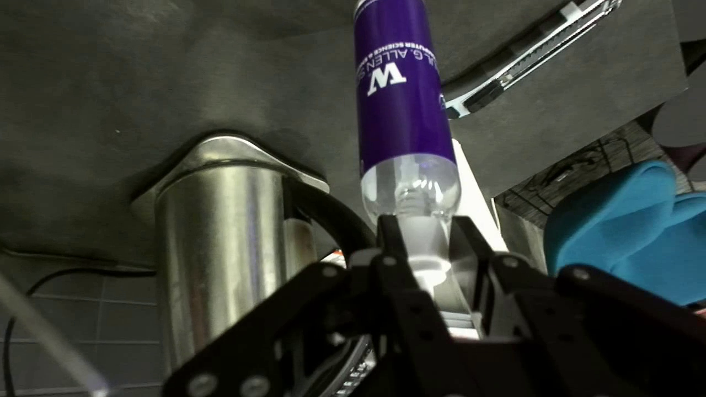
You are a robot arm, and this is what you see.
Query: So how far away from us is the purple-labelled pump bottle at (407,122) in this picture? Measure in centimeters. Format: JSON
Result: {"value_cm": 18}
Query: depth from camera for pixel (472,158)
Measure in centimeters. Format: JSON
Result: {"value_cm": 49}
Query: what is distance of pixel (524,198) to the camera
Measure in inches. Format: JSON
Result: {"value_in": 100}
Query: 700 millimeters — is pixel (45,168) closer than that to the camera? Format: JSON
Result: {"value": true}
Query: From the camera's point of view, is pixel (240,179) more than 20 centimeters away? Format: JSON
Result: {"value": true}
